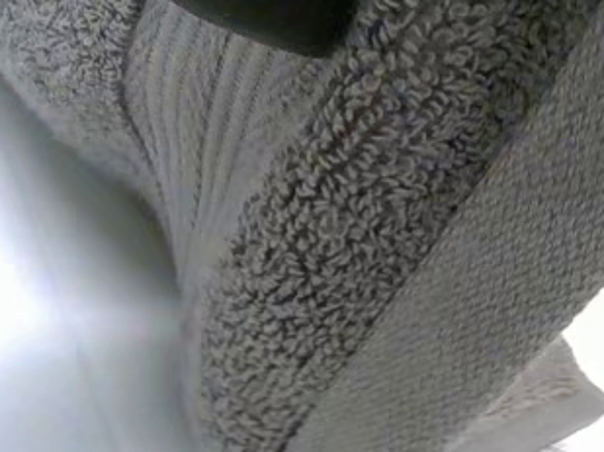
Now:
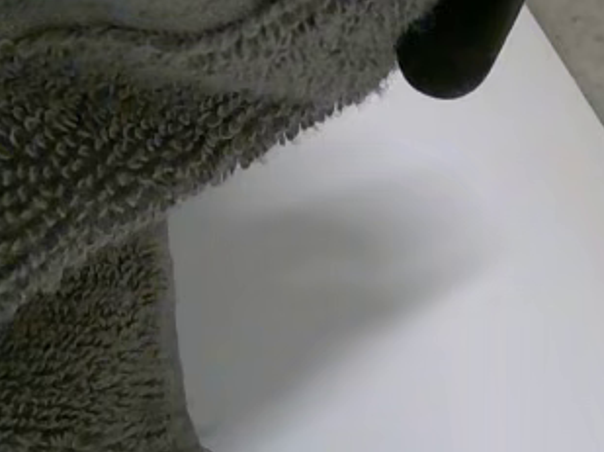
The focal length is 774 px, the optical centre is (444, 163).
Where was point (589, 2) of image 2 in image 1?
out of view
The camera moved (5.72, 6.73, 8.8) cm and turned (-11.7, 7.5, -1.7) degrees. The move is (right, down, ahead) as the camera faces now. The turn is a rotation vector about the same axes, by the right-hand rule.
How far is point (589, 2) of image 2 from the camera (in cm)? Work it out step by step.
In image 1: out of view, so can't triangulate
Depth ≈ 57.6 cm
